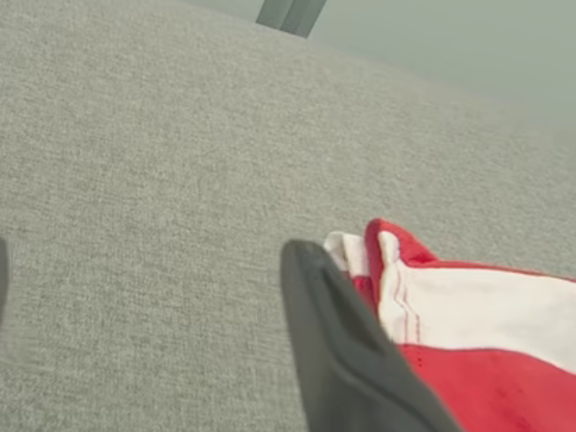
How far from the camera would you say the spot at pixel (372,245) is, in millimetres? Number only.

264

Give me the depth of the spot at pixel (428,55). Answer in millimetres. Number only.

872

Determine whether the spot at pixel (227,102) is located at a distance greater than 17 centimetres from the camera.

yep

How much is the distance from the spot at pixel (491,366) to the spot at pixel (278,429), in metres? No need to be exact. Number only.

0.08

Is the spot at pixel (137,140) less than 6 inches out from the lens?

nope

